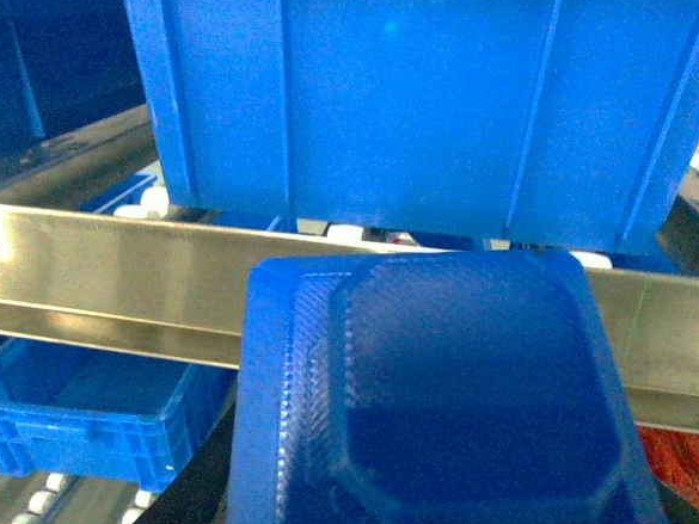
Query: Measure the straight-line distance from the bottom shelf at column 36, row 500 to the spot at pixel column 13, row 349.
1: 4.7 inches 2: 9.3 inches
Result: 2
Query: Which is nearer to us in this shot, the spot at pixel column 252, row 55 or the spot at pixel column 13, row 349?
1: the spot at pixel column 252, row 55 2: the spot at pixel column 13, row 349
Result: 1
Query: Which is further off, the spot at pixel column 244, row 251 or the bottom shelf at column 36, row 500?
1: the bottom shelf at column 36, row 500 2: the spot at pixel column 244, row 251
Result: 1
Query: Tell me how far into the scene the spot at pixel column 503, row 137 sits, measured from the camera.
1: 15.6 inches 2: 7.2 inches 3: 10.6 inches 4: 4.9 inches
Result: 3
